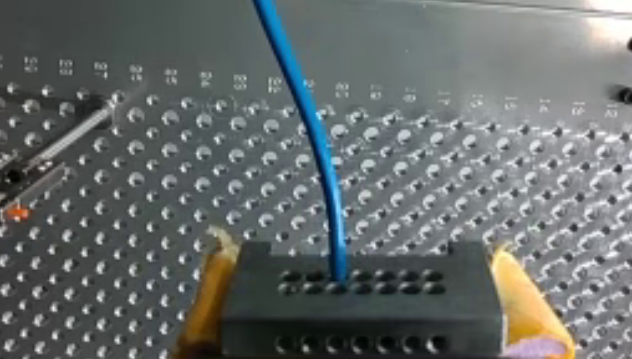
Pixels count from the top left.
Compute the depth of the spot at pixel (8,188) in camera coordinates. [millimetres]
329 mm
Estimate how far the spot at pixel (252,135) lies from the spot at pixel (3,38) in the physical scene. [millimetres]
150 mm
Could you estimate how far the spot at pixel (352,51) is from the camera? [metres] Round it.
0.43 m
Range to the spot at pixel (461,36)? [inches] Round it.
17 in
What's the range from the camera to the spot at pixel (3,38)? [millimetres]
436 mm
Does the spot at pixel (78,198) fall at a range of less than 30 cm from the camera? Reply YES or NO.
NO
